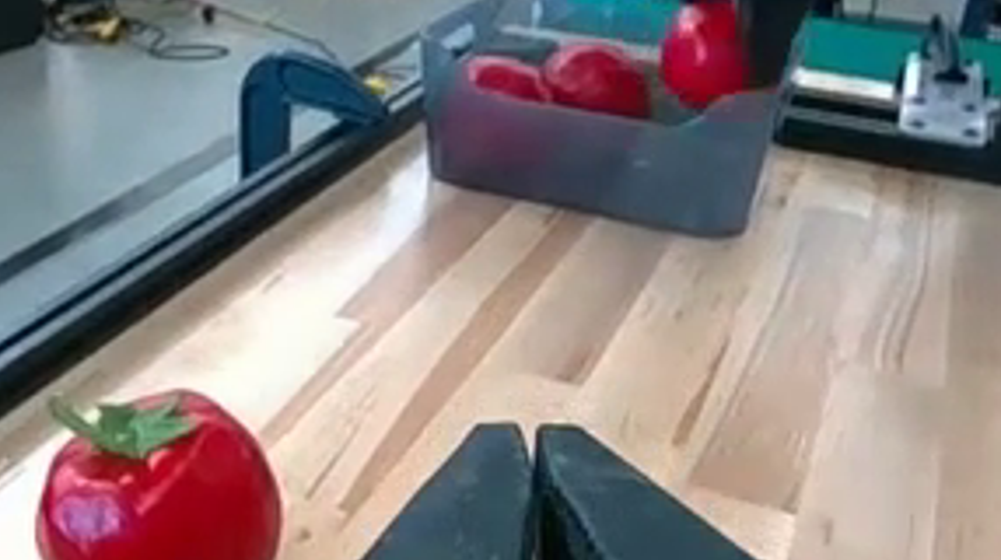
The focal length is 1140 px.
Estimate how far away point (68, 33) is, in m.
4.052
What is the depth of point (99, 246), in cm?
255.3
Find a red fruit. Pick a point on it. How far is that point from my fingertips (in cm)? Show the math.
Where the fingertips would meet: at (539, 484), depth ≈ 11.0 cm
Red fruit: at (159, 505), depth ≈ 29.2 cm
Ahead = object depth - fingertip depth = 29.2 - 11.0 = 18.2 cm
Right of the fingertips ≈ -8.1 cm
Down from the fingertips ≈ 3.8 cm
Straight-line distance = √(ahead² + right² + down²) = √(18.2² + (-8.1)² + 3.8²) = 20.3 cm
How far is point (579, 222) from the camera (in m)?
0.595
